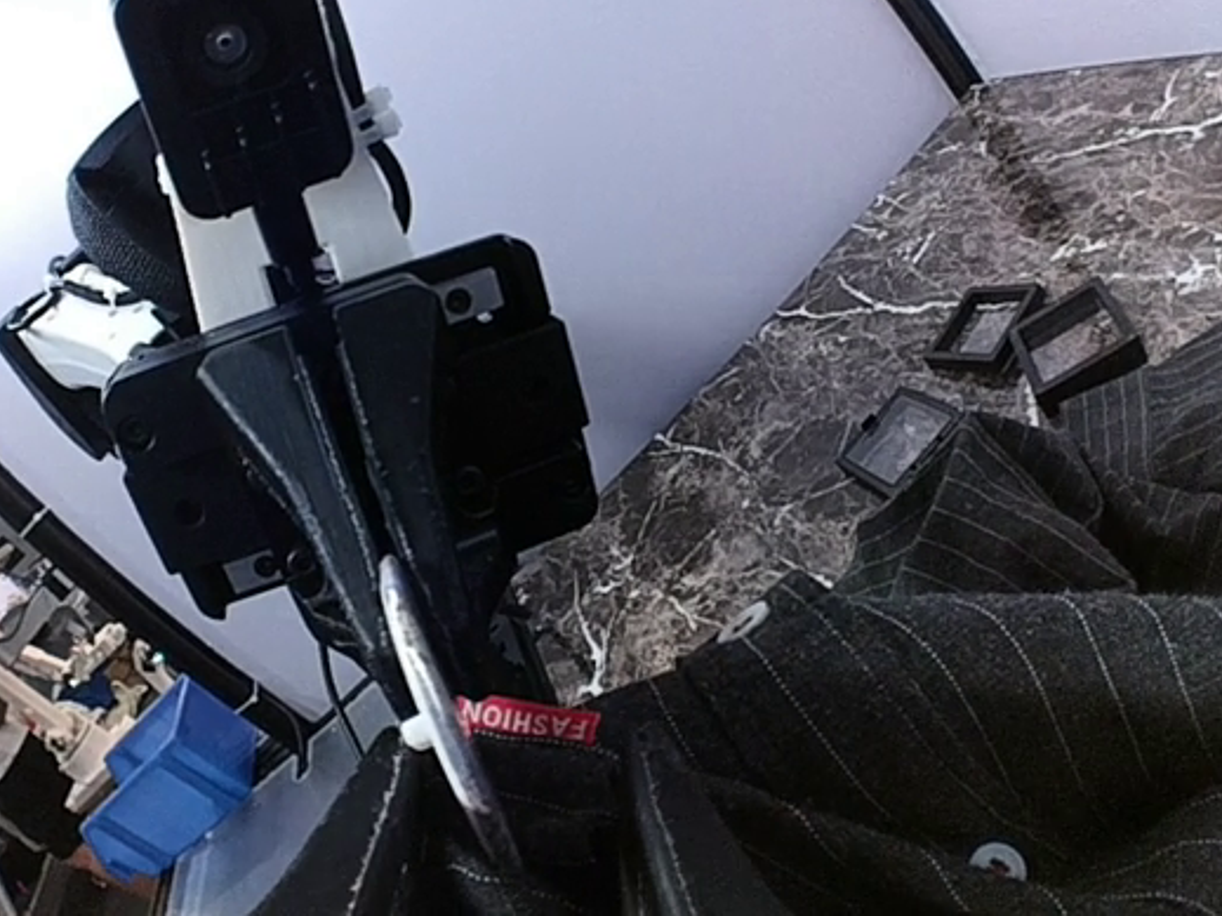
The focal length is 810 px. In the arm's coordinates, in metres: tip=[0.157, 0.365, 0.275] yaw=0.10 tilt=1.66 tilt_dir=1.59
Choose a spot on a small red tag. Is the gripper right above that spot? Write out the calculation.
Small red tag: at (500, 714)
Where the gripper would land: (525, 761)
Error right in the image ≈ 0.003 m
Error up in the image ≈ 0.001 m
Image right, in the arm's axes = (cos(yaw), sin(yaw)) = (cos(0.10), sin(0.10)) = (0.995, 0.100)
Image up, in the arm's axes = (-sin(yaw), cos(yaw)) = (-0.100, 0.995)
Move = error right * image right + error up * image up = 0.003 * (0.995, 0.100) + 0.001 * (-0.100, 0.995) = (0.003, 0.001) m
Target = tip + move = (0.157, 0.365) + (0.003, 0.001) = (0.160, 0.366) m
Length of the move = sqrt(0.003^2 + 0.001^2) = 0.003 m
Lined up (within 0.02 m)? 0.003 < 0.02, so yes
